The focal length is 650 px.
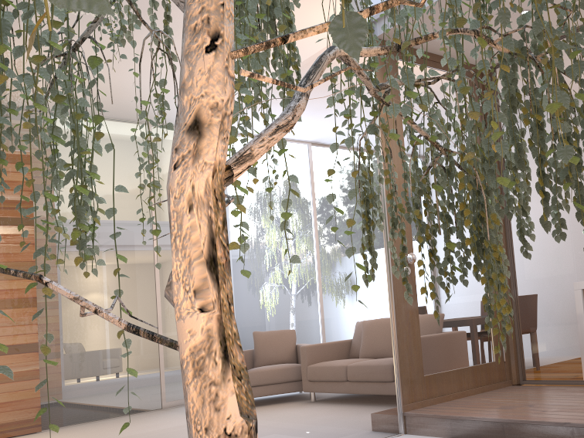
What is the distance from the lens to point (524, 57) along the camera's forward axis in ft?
4.46

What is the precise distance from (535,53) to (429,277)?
2.95 m

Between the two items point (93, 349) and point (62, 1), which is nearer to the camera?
point (62, 1)

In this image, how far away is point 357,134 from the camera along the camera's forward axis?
13.7 ft

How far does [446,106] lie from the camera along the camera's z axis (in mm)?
1713

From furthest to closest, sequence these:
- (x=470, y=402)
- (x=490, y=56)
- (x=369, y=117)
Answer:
(x=369, y=117)
(x=470, y=402)
(x=490, y=56)

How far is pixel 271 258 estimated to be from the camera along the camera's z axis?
12.2 feet

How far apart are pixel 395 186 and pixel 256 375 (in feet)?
6.26

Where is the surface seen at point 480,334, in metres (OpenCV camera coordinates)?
(1.35, 0.83, 4.47)

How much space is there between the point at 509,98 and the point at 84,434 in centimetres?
245

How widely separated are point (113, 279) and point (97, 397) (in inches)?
21.2

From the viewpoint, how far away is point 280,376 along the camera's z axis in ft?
11.9

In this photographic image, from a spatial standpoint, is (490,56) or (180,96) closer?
(180,96)

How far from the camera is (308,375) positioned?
12.2 feet

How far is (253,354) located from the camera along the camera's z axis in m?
3.56

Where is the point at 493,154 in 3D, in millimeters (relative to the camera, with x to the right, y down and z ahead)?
(488, -162, 1556)

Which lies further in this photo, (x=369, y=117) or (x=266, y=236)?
(x=369, y=117)

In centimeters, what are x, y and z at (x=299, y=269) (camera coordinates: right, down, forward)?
(5, 29, 380)

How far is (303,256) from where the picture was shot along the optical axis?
3.82 meters

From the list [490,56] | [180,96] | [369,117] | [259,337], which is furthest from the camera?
[369,117]

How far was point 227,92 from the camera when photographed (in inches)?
40.7

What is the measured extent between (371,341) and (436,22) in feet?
6.81

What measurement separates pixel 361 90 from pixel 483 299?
62 cm
